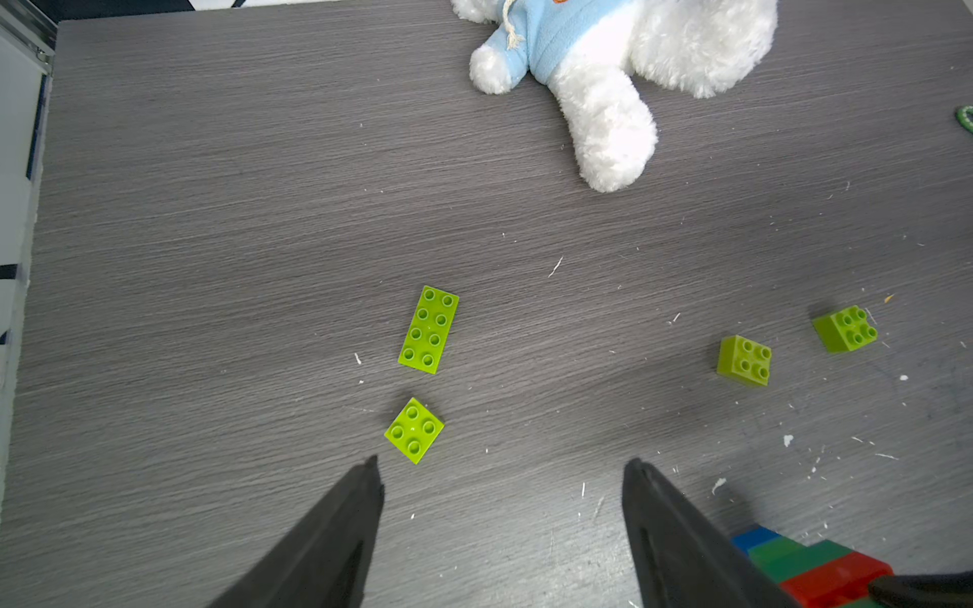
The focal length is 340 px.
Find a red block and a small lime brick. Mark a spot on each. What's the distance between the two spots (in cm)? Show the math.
Red block: pixel (822, 568), depth ≈ 20.9 cm
Small lime brick: pixel (414, 431), depth ≈ 24.8 cm
Offset across the image ≈ 26.8 cm
Depth offset = 24.8 - 20.9 = 3.9 cm
Distance = sqrt(offset across the image^2 + depth offset^2) = sqrt(26.8^2 + 3.9^2) = 27.1 cm
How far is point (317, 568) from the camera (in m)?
0.071
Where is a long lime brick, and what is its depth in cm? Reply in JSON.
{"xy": [429, 330], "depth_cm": 27.9}
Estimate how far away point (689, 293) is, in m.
0.318
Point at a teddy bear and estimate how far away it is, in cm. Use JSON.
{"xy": [632, 64], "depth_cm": 31.9}
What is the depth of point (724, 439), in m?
0.284
